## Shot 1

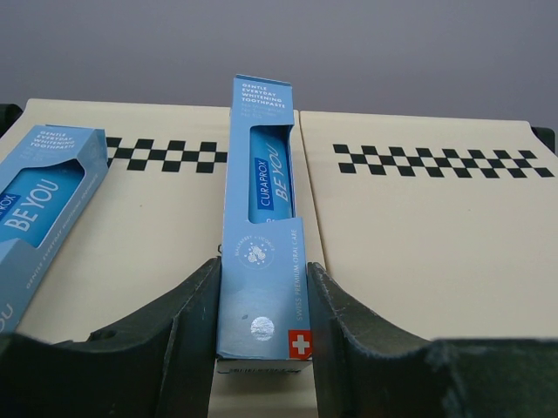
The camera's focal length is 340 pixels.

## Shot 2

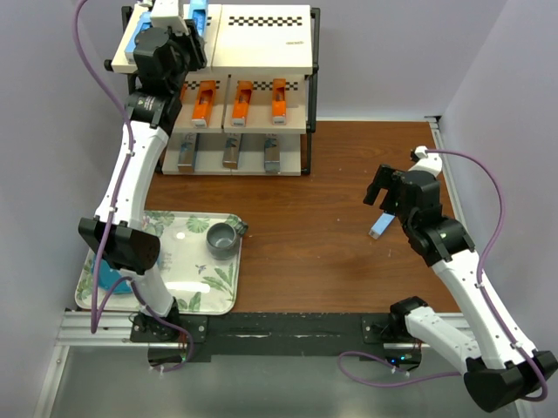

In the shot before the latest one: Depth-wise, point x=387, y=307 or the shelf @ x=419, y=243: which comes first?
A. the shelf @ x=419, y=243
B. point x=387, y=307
B
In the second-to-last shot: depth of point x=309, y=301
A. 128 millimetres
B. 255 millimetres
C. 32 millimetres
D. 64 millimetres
A
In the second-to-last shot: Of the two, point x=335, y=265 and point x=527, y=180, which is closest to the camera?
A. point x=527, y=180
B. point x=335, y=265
B
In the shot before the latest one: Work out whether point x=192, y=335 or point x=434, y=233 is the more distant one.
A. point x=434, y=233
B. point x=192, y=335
A
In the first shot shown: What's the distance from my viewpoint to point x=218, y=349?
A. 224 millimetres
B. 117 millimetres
B
